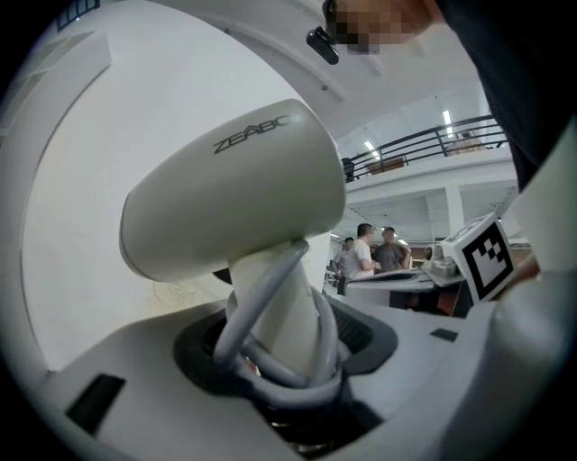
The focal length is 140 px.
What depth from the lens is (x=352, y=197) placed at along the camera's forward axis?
2798 millimetres

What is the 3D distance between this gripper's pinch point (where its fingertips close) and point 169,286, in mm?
477

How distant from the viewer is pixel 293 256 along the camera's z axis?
7.1 centimetres

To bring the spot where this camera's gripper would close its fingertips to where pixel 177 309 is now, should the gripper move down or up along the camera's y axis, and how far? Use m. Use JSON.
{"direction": "down", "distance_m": 0.221}

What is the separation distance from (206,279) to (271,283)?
1.586ft

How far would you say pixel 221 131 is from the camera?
0.192ft

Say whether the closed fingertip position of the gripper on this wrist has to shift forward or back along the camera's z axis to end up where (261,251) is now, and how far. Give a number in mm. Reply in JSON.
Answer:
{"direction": "back", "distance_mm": 33}

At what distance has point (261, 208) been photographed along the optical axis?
0.063m

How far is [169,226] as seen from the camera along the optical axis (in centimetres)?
6.1

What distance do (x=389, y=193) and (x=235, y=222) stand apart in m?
2.874

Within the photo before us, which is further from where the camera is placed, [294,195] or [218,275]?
[218,275]

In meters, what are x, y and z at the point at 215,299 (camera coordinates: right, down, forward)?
(-0.266, 0.255, 0.429)

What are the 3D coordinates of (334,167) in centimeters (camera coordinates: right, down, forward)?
(2.2, -3.0, 6.0)

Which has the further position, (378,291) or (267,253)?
(378,291)

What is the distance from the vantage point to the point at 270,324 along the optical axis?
0.214ft

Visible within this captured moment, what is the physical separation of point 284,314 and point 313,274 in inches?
27.47

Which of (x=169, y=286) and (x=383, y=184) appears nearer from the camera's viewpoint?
(x=169, y=286)

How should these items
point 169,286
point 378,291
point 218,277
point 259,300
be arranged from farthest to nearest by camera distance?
point 218,277, point 169,286, point 378,291, point 259,300

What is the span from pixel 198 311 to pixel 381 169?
3359mm

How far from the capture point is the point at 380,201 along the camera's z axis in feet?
8.103

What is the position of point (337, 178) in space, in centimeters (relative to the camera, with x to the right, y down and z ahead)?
(2.4, -2.5, 6.2)

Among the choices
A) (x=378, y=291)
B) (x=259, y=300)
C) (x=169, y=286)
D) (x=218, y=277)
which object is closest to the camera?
(x=259, y=300)

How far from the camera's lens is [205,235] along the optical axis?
2.57 inches

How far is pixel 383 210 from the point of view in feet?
9.843

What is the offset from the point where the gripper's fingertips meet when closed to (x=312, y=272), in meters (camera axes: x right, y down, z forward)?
(0.123, 0.180, 0.604)

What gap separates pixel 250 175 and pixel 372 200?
305.1 cm

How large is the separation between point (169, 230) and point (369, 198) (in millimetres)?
3010
